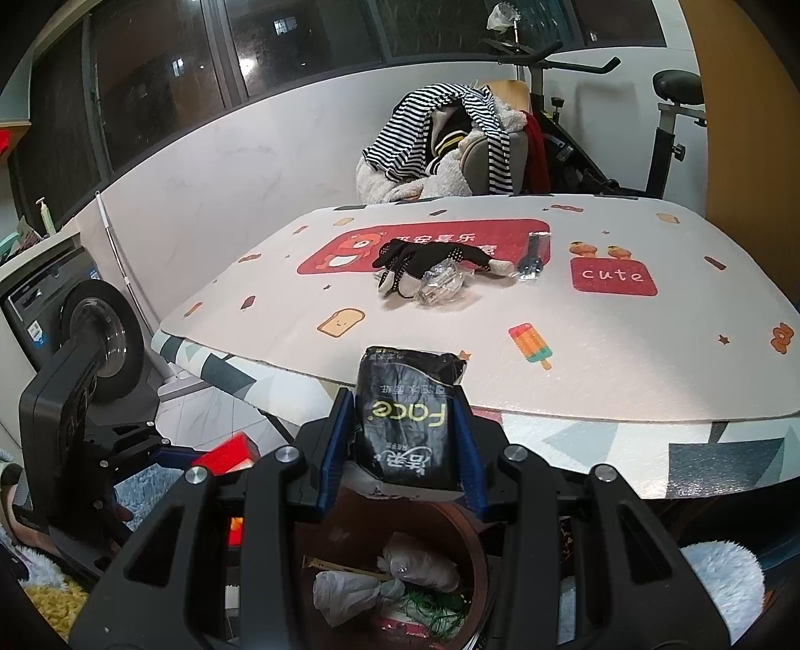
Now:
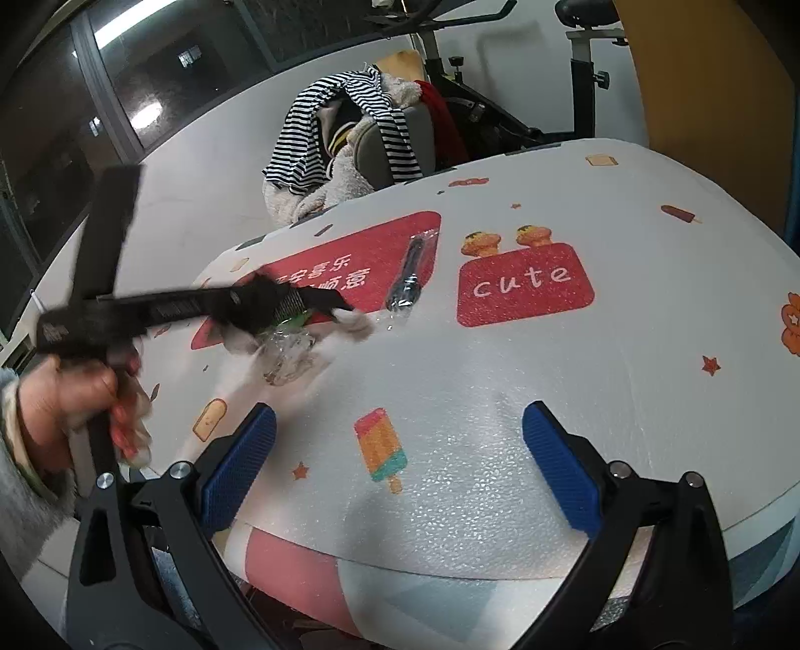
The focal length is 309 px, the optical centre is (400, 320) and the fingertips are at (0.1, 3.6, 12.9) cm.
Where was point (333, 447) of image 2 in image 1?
[490, 342]
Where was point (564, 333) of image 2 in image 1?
[639, 305]
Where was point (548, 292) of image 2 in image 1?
[629, 284]
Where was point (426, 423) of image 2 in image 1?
[561, 335]
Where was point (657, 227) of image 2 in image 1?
[700, 268]
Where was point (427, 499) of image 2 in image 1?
[570, 375]
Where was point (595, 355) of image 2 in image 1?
[658, 319]
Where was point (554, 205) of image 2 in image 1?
[633, 238]
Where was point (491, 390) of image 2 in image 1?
[601, 325]
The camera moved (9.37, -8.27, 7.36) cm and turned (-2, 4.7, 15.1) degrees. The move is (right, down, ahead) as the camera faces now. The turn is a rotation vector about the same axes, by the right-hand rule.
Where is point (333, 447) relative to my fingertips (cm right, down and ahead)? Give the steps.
Match in image 1: (490, 342)
Lens distortion: too large to triangulate
Depth ≈ 16.8 cm
Right of the camera ≈ -4.0 cm
Down from the camera ≈ 7.5 cm
Offset = (right, down, depth) - fingertips = (-4.0, 7.5, 16.8) - (0.1, 3.6, 12.9) = (-4.1, 3.9, 3.9) cm
Between the fingers? no
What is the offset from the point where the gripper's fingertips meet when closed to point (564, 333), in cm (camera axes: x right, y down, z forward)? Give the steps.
Match in image 1: (639, 305)
Lens distortion: too large to triangulate
Depth ≈ 15.9 cm
Right of the camera ≈ 9.4 cm
Down from the camera ≈ 0.7 cm
Offset = (right, down, depth) - fingertips = (9.4, 0.7, 15.9) - (0.1, 3.6, 12.9) = (9.3, -2.9, 3.0) cm
Between the fingers? no
